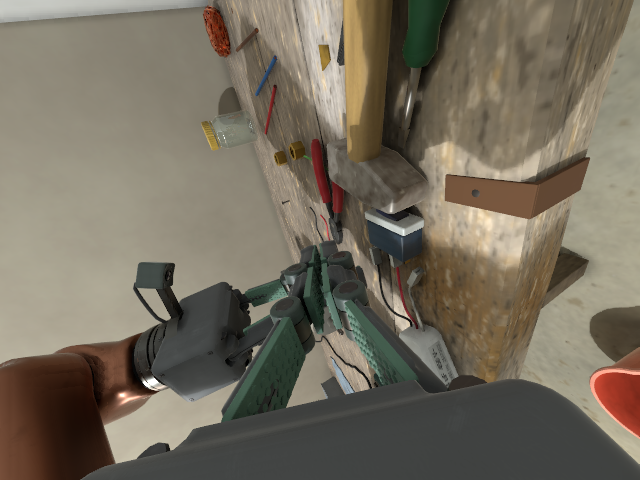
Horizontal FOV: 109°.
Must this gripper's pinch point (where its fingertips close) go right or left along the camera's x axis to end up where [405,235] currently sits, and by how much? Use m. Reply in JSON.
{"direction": "right", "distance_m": 0.064}

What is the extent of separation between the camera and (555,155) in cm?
11.1

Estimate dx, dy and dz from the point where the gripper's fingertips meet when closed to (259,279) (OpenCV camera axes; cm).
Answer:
(-21.3, 11.8, 63.3)

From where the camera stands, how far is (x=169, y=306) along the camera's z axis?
0.223m

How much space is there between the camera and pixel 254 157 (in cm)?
66.3

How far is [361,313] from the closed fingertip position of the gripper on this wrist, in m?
0.081

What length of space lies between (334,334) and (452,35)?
2.217 ft

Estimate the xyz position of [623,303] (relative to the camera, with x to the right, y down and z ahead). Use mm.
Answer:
(1031, 216, 779)

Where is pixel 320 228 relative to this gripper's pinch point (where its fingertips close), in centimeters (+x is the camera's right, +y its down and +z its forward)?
(-0.1, -4.0, 24.1)

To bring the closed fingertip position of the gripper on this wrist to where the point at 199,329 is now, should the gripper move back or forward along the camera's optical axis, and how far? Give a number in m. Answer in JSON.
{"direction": "forward", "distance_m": 0.038}

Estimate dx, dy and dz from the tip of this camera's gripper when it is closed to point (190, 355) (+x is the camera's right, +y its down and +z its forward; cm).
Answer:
(-10.8, 7.5, 2.0)

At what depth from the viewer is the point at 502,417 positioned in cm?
3.3

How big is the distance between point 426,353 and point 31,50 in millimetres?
821

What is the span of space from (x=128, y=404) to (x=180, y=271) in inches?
20.61

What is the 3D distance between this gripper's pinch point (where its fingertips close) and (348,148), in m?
0.091

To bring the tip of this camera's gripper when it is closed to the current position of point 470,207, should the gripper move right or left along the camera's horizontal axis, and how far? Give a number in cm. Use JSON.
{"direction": "right", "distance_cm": 9.1}

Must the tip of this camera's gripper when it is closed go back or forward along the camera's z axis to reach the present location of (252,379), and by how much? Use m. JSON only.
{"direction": "back", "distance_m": 0.093}

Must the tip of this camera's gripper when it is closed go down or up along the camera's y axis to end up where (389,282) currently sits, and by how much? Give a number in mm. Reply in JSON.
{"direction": "down", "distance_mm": 29}

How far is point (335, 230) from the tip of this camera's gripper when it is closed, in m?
0.160

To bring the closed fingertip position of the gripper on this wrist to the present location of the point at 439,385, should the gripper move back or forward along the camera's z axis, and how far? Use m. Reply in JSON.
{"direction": "back", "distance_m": 0.106}
